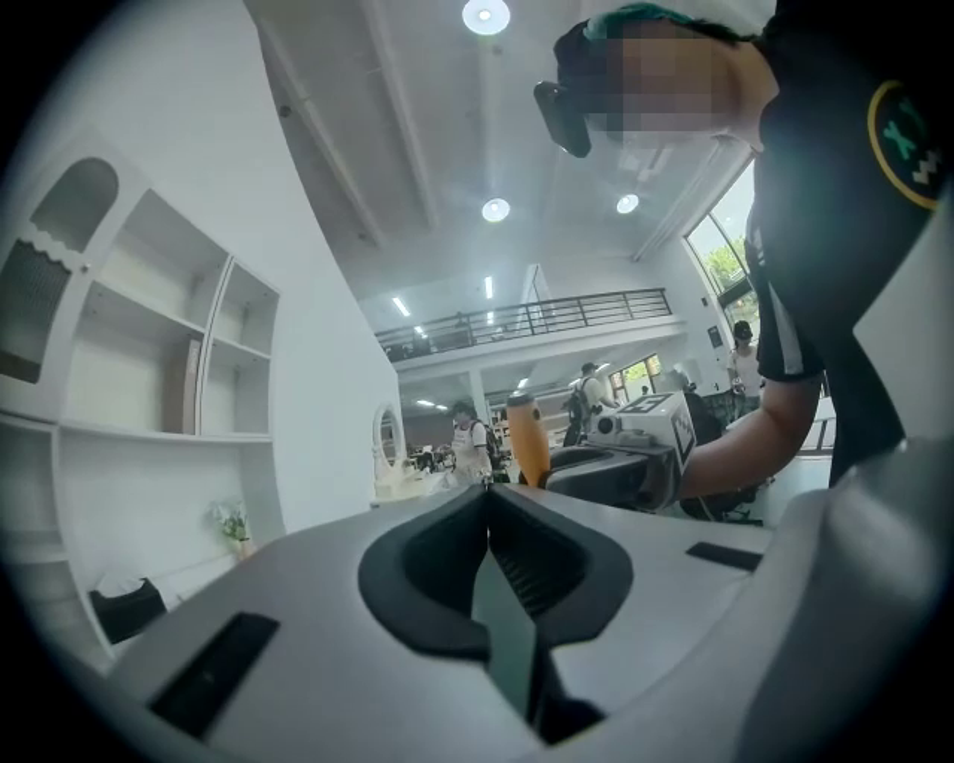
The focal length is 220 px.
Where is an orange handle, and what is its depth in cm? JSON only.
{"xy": [525, 440], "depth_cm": 15.9}
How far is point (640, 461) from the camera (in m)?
0.164
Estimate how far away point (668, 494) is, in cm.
15.2
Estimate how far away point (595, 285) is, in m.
4.930
